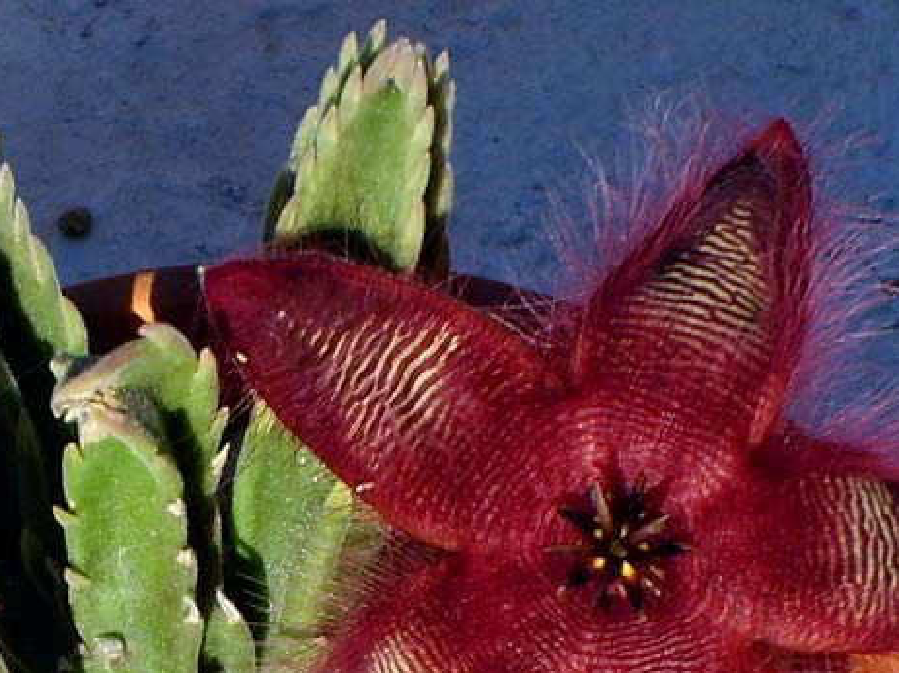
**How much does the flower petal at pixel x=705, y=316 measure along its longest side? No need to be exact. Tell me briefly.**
Maybe 45 mm.

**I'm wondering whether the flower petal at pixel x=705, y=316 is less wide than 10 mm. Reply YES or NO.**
NO

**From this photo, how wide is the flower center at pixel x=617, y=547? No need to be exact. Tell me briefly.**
Something like 17 mm.

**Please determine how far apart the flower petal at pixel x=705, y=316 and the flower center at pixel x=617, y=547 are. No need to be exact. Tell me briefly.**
roughly 31 mm

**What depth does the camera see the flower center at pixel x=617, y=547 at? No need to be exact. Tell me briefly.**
About 351 mm from the camera.

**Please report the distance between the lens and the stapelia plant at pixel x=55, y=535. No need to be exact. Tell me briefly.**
I'd estimate 390 mm.

